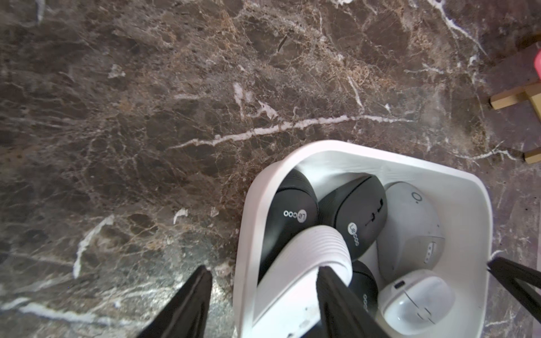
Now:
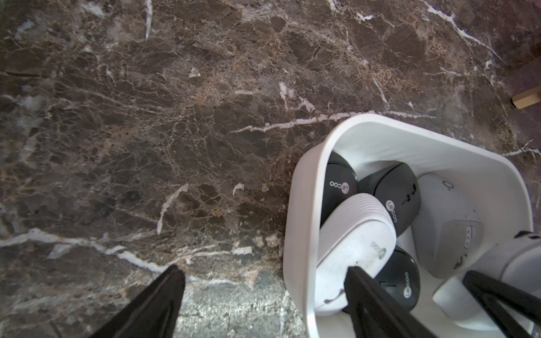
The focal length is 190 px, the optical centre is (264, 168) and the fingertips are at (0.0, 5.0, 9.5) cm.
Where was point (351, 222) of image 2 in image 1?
[301, 267]
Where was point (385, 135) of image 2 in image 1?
[350, 158]
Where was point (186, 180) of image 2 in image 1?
[110, 211]
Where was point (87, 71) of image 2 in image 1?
out of view
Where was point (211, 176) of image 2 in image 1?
[144, 203]
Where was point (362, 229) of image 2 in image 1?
[312, 275]
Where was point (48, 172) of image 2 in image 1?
out of view
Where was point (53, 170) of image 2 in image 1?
out of view
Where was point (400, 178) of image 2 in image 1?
[366, 195]
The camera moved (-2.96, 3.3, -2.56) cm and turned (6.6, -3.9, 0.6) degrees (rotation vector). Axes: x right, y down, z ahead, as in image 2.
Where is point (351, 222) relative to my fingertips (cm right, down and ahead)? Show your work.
Same point in image 1: (301, 267)
Lens distortion: small
Without the rotation = (301, 267) rotated by (-6.6, 3.9, -0.6) degrees = (319, 298)
Disparity in y = 298 - 222 = 76 px
Pixels from centre = 298 - 168 = 130 px
Depth = (focal length · move down - pixels from centre · move ahead) / disparity = (190 · 3.3 - 130 · (-2.56)) / 76 = (627 - (-332.8)) / 76 = 959.8 / 76 = 12.6 cm
Right of the camera ≈ 5.8 cm
Down from the camera ≈ 3.4 cm
Offset = (right, down, depth) - fingertips = (5.8, 3.4, 12.6) - (0.0, 5.0, 9.5) = (5.8, -1.6, 3.1) cm
Between the fingers? no
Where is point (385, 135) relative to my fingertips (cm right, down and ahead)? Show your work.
Same point in image 1: (350, 158)
Lens distortion: small
Without the rotation = (350, 158) rotated by (-6.6, 3.9, -0.6) degrees = (366, 179)
Disparity in y = 179 - 135 = 44 px
Pixels from centre = 179 - 168 = 11 px
Depth = (focal length · move down - pixels from centre · move ahead) / disparity = (190 · 3.3 - 11 · (-2.56)) / 44 = (627 - (-28.16)) / 44 = 655.16 / 44 = 14.9 cm
Right of the camera ≈ 9.5 cm
Down from the camera ≈ -2.4 cm
Offset = (right, down, depth) - fingertips = (9.5, -2.4, 14.9) - (0.0, 5.0, 9.5) = (9.5, -7.4, 5.4) cm
Between the fingers? no
